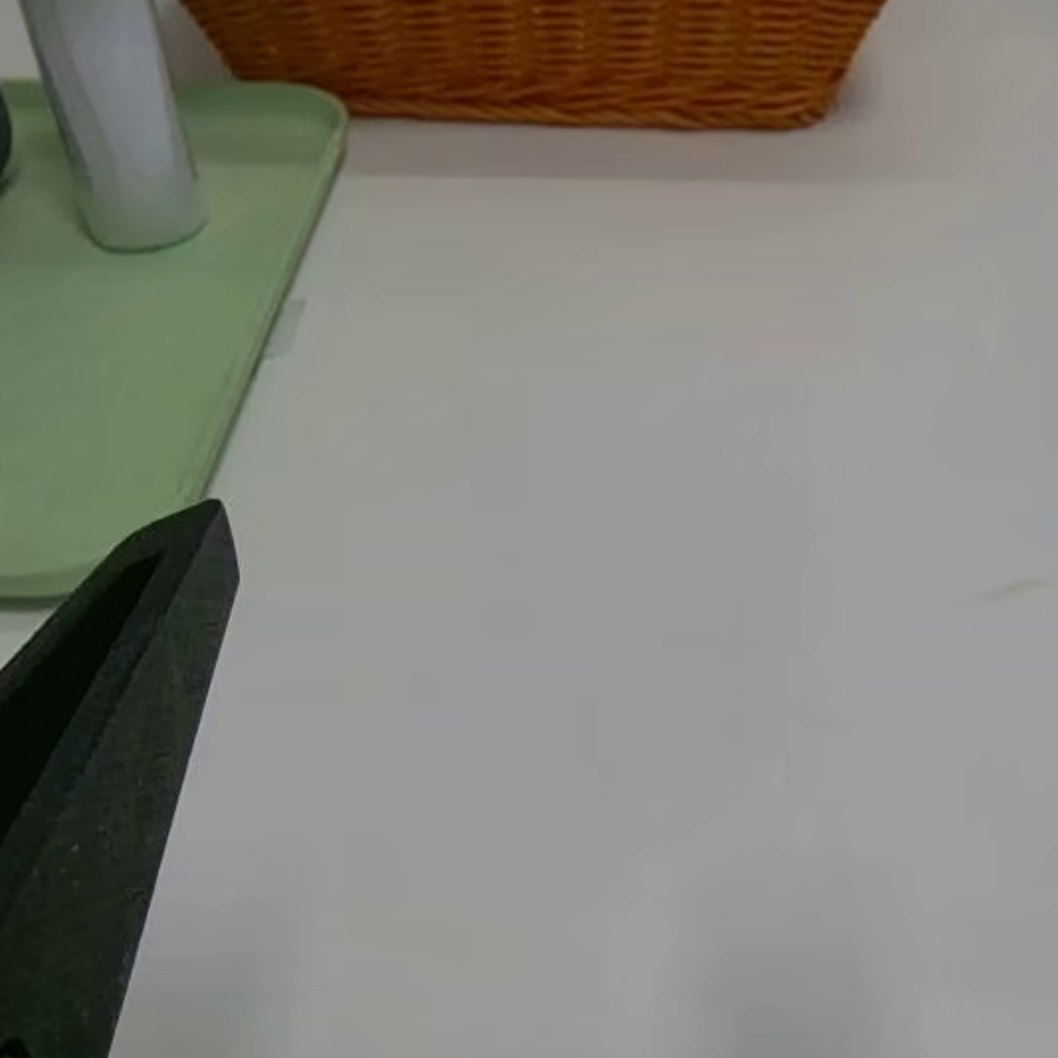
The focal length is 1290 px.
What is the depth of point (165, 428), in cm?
34.7
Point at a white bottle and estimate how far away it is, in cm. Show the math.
Pixel: (100, 16)
Edges: (40, 67), (156, 40)
Size in the image = √((156 - 40)² + (67 - 40)²) = 119 px
Physical size ≈ 3.4 cm
Depth = focal length × physical size / size in the image = 1290 × 3.4 / 119 = 36.9 cm
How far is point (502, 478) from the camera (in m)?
0.336
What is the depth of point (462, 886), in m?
0.248
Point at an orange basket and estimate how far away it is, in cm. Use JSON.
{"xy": [654, 0], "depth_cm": 43.3}
